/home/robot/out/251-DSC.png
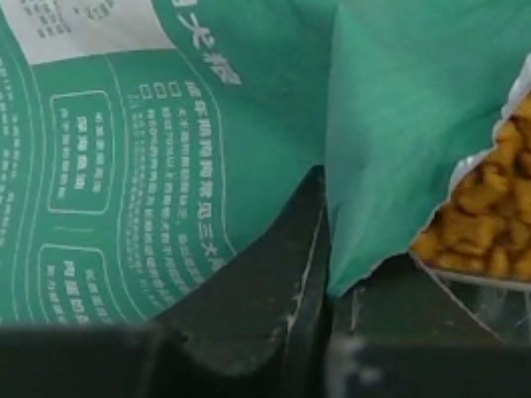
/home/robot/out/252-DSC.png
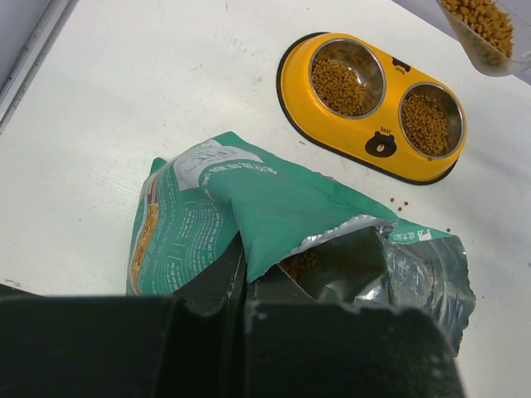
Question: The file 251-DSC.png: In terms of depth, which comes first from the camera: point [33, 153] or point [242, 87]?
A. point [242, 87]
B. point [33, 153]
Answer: A

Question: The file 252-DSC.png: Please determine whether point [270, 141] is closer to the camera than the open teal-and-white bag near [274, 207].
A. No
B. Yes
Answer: A

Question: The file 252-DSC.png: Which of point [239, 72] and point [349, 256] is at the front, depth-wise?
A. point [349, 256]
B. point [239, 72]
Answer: A

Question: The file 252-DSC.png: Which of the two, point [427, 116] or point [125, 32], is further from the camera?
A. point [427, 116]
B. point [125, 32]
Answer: A

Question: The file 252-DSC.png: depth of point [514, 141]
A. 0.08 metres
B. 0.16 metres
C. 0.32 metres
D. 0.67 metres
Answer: D

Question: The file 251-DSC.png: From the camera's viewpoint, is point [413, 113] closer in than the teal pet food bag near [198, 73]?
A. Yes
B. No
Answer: A

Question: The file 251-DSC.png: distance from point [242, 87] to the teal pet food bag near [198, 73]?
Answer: 0.01 metres

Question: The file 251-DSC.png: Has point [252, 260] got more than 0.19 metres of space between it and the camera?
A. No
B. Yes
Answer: A

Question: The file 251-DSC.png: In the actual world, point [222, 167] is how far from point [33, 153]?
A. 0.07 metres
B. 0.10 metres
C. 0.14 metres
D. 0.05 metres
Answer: D

